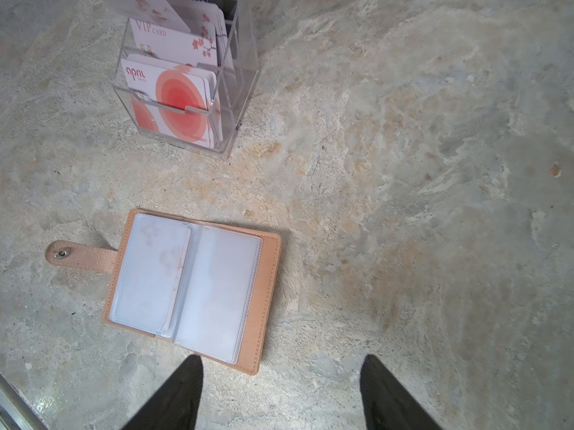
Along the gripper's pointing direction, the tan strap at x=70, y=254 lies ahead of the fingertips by 14 cm.
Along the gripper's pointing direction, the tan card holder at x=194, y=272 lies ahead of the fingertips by 11 cm.
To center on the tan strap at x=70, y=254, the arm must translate left.
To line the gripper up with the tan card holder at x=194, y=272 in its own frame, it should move 8 cm to the left and 4 cm down.
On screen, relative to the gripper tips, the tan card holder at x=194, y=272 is higher.
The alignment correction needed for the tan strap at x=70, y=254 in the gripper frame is 21 cm to the left and 4 cm down.
